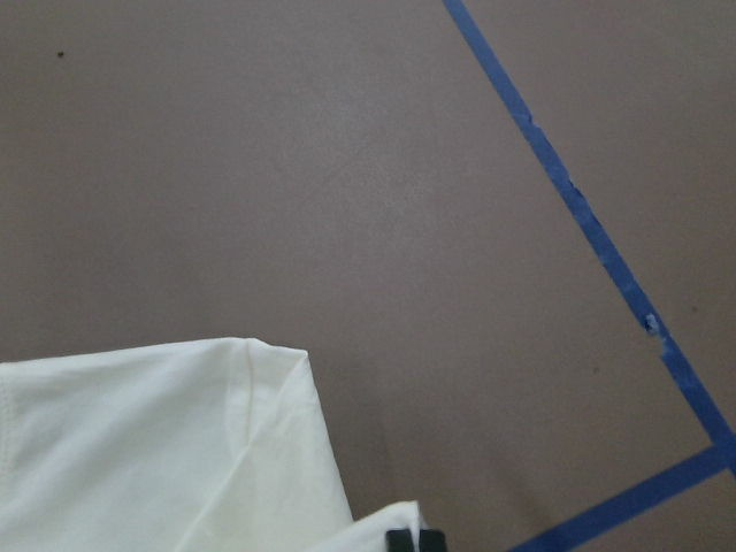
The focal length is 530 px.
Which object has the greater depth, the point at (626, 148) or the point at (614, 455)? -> the point at (626, 148)
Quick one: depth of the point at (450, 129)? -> 0.275 metres
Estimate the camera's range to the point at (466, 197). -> 0.263 metres
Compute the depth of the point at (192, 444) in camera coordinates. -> 0.228 metres
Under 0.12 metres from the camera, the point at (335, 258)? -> no
